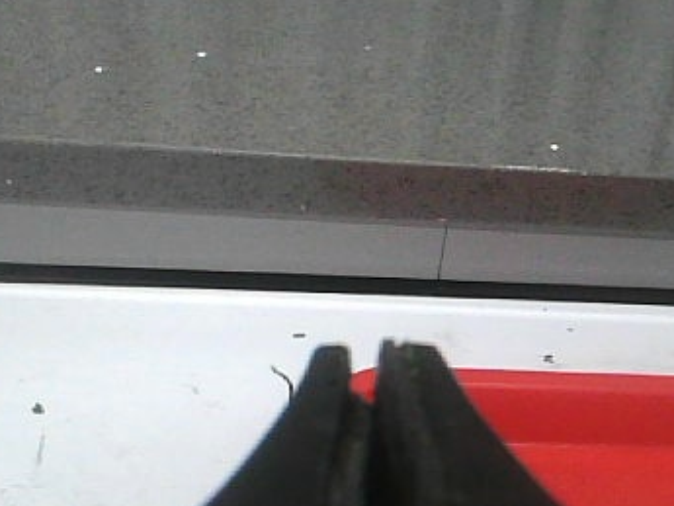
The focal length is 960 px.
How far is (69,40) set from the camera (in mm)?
689

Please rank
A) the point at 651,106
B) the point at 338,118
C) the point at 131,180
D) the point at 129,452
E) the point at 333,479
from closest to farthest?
the point at 333,479
the point at 129,452
the point at 131,180
the point at 338,118
the point at 651,106

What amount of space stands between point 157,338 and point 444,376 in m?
0.462

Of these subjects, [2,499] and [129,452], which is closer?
[2,499]

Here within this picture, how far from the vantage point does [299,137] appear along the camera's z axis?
0.574 meters

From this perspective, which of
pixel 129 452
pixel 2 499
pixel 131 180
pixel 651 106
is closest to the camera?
pixel 2 499

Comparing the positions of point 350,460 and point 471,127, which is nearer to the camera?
point 350,460

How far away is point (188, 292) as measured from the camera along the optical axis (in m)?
0.600

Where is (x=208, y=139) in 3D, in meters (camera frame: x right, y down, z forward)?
(-0.076, -0.067, 0.565)

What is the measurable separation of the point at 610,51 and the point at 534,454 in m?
0.398

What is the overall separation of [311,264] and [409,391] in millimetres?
499

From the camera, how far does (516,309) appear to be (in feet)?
1.985

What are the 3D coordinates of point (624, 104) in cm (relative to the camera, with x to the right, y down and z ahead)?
(20.2, -10.4, 66.1)

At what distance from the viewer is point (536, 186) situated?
56.7 centimetres

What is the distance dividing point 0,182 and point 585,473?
14.19 inches

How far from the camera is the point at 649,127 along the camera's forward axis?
2.064ft

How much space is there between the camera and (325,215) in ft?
1.906

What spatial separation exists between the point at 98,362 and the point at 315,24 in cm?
35.4

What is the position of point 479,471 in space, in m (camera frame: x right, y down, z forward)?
(0.013, 0.020, 0.089)

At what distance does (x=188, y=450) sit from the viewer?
1.585 ft

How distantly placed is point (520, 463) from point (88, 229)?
0.524m

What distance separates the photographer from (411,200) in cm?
57.1

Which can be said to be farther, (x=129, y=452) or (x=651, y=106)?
(x=651, y=106)
